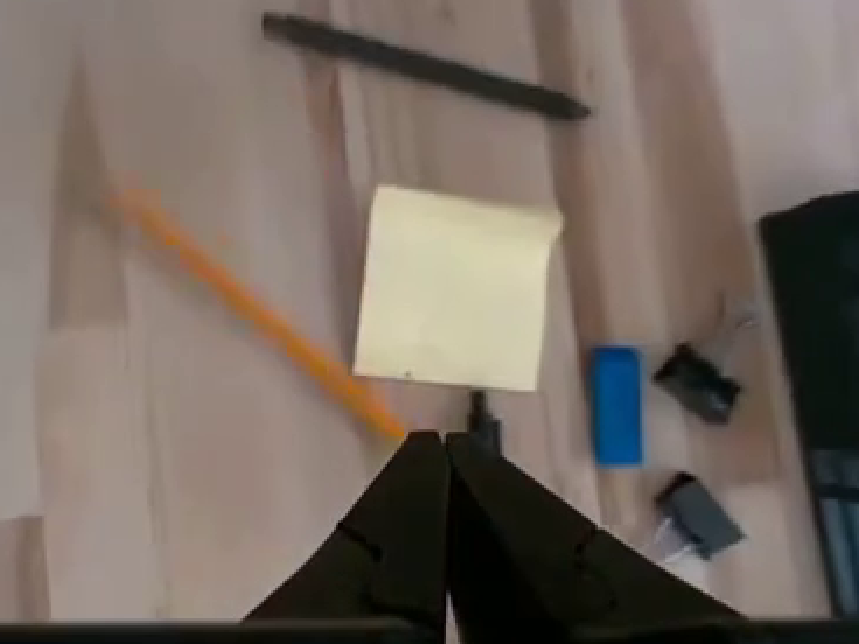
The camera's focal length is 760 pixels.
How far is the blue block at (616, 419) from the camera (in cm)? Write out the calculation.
Actual size: about 4.9 cm
Edges: (614, 346), (618, 465)
Size in the image = sqrt((618 - 614)^2 + (465 - 346)^2) = 119 px
Distance from the camera = focal length * actual size / size in the image = 760 * 4.9 / 119 = 31.3 cm
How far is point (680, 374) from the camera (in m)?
0.32
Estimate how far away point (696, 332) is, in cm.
33.2
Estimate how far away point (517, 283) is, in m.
0.31
